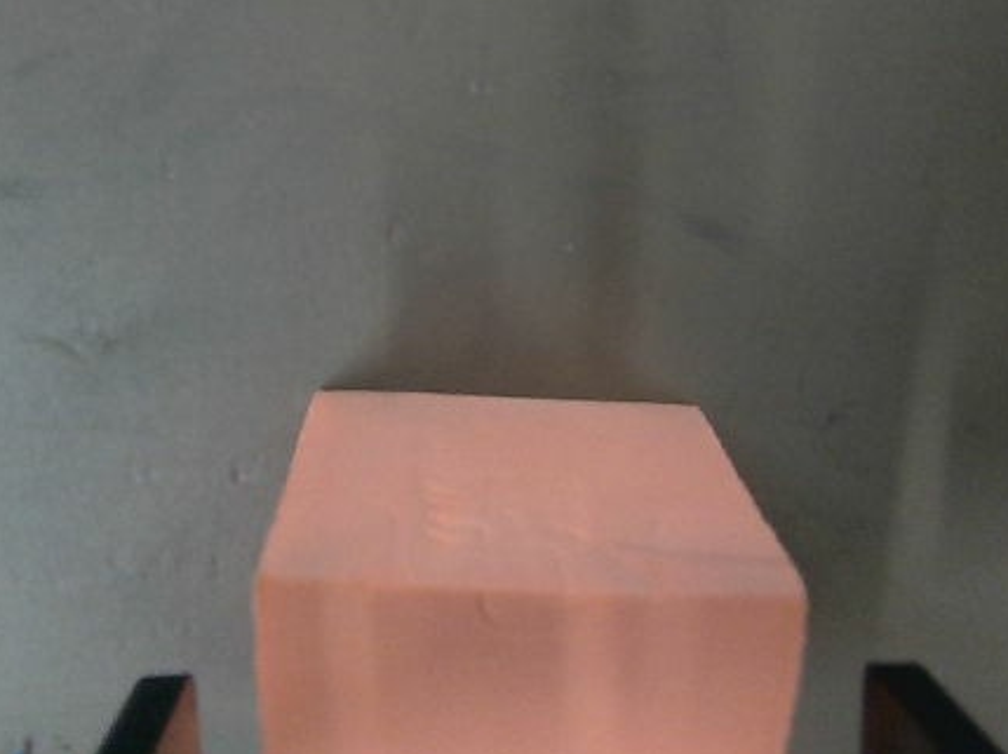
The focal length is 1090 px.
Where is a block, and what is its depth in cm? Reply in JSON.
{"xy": [534, 604], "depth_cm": 11.9}
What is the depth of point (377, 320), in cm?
17.3
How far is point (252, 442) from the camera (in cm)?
17.9
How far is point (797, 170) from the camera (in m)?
0.166
